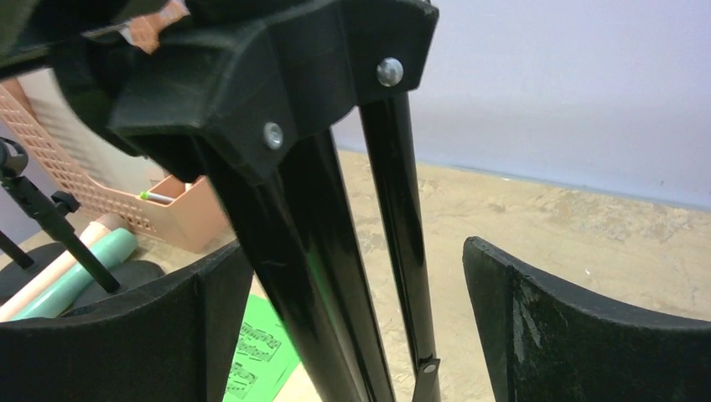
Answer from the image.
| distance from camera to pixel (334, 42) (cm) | 7 |
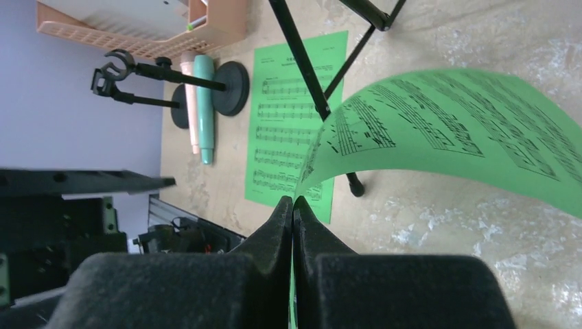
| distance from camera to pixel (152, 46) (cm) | 65 |
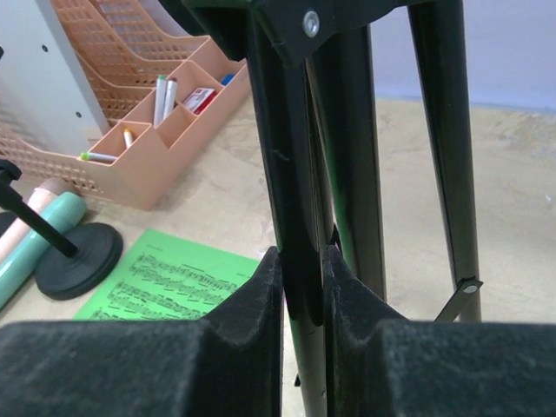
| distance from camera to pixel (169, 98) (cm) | 58 |
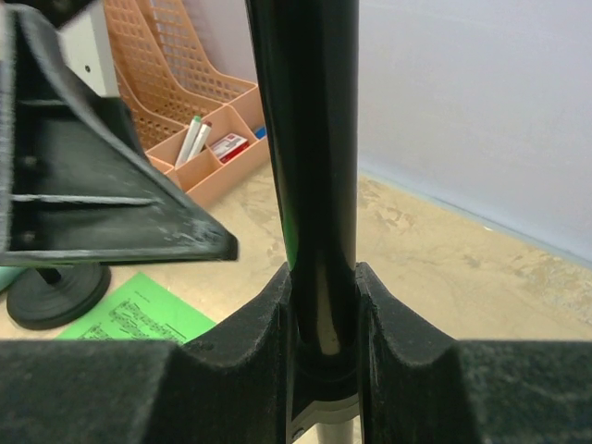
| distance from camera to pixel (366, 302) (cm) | 10 |
